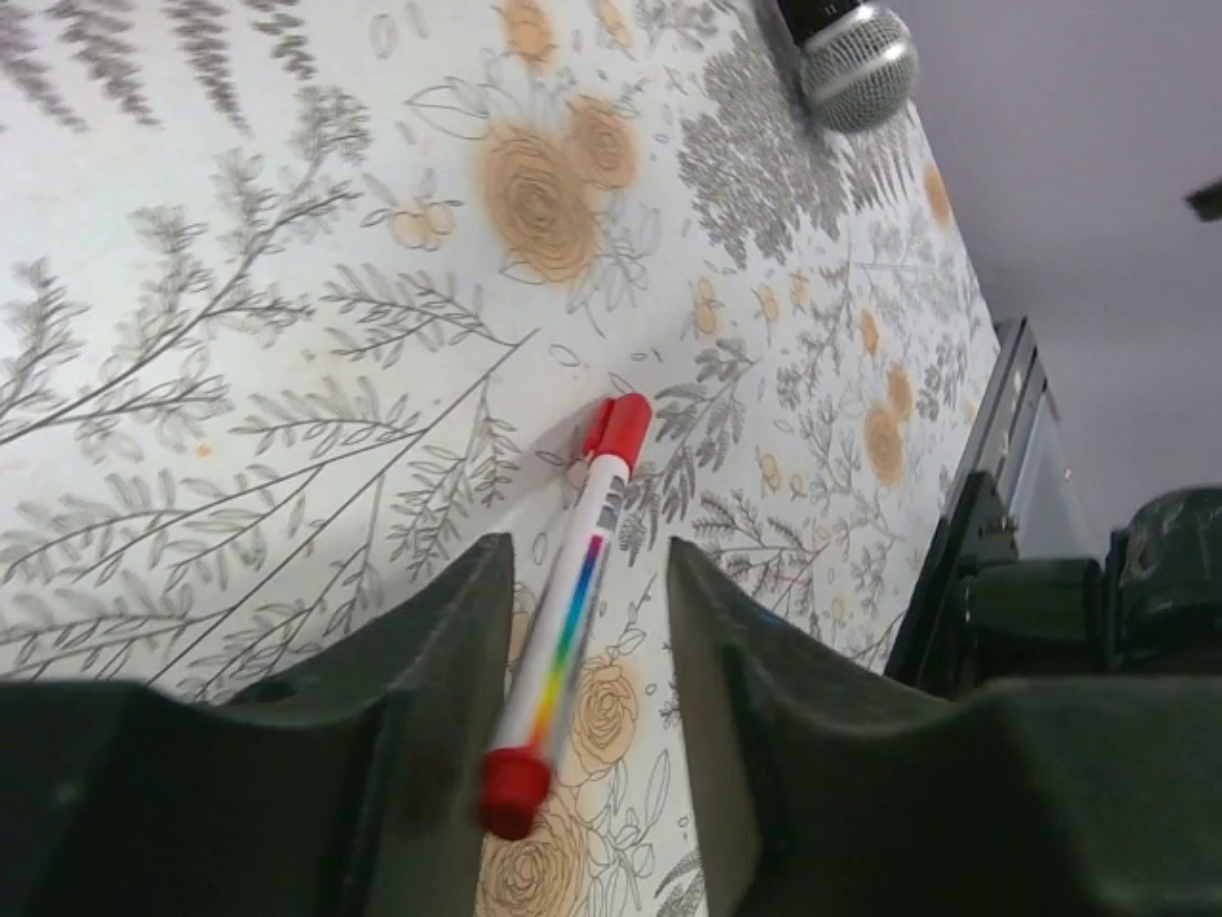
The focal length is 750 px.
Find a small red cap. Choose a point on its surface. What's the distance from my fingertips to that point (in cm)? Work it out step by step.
Where the fingertips would meet: at (588, 556), depth ≈ 14.9 cm
Small red cap: at (516, 774), depth ≈ 10.0 cm
Ahead = object depth - fingertip depth = 10.0 - 14.9 = -4.9 cm
Right of the fingertips ≈ -0.9 cm
Down from the fingertips ≈ 2.4 cm
Total distance = √(ahead² + right² + down²) = √((-4.9)² + (-0.9)² + 2.4²) = 5.5 cm
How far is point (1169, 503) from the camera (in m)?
0.328
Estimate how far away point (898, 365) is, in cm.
38.7
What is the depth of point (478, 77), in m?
0.202
